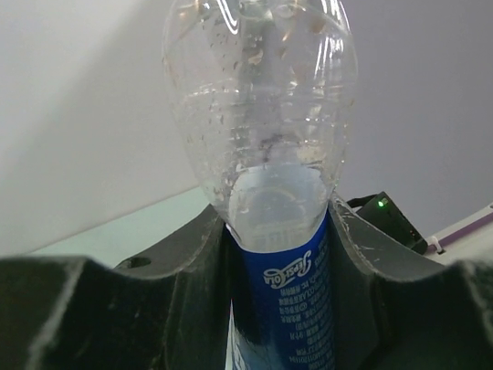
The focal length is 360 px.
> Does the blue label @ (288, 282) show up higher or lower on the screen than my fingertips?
lower
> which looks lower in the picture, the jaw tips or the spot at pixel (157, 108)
the jaw tips
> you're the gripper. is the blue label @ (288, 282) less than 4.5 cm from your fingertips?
nope
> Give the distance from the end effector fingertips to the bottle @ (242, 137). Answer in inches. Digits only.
2.3
